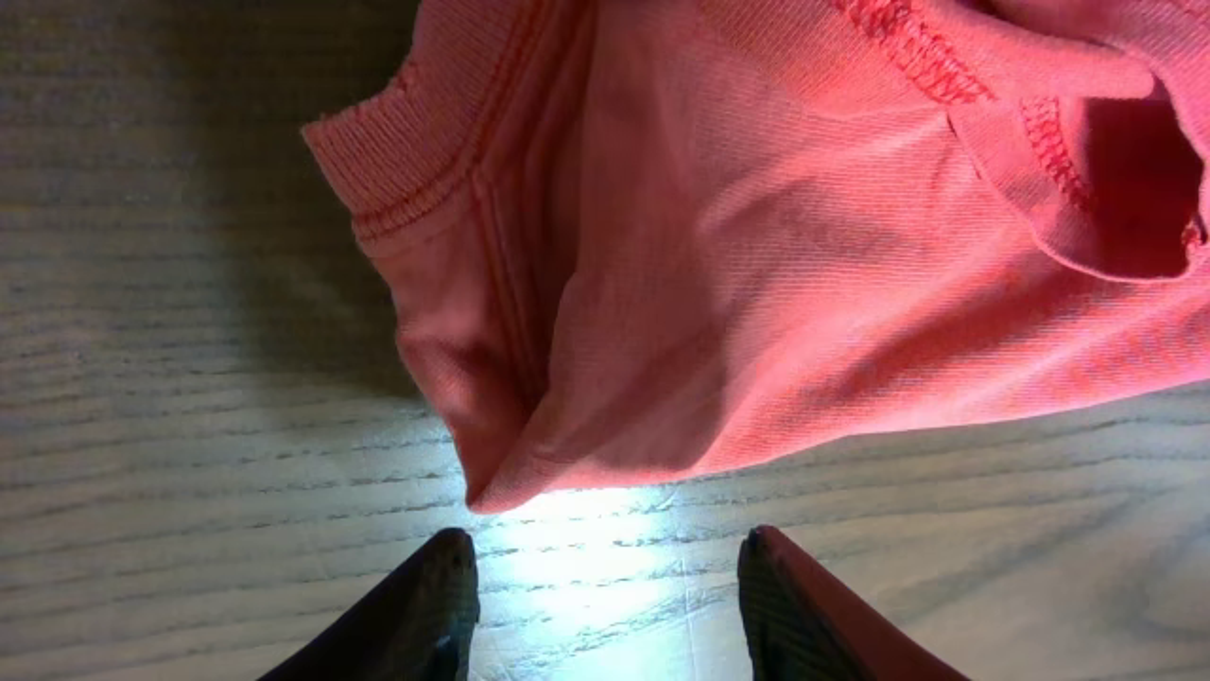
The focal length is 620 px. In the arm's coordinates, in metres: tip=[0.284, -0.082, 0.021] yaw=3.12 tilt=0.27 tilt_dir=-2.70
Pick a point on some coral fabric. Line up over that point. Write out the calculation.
Coral fabric: pixel (759, 227)
Spot straight below the gripper: (567, 453)
Error right in the image ≈ 0.025 m
Error up in the image ≈ 0.050 m
Image right, in the arm's axes = (cos(yaw), sin(yaw)) = (cos(3.12), sin(3.12)) = (-1.000, 0.022)
Image up, in the arm's axes = (-sin(yaw), cos(yaw)) = (-0.022, -1.000)
Move = error right × image right + error up × image up = 0.025 × (-1.000, 0.022) + 0.050 × (-0.022, -1.000) = (-0.026, -0.049) m
Target = tip + move = (0.284, -0.082) + (-0.026, -0.049) = (0.258, -0.131) m
Length of the move = √((-0.026)² + (-0.049)²) = 0.055 m
Lined up before moving (within 0.02 m)? 0.055 ≥ 0.02, so no
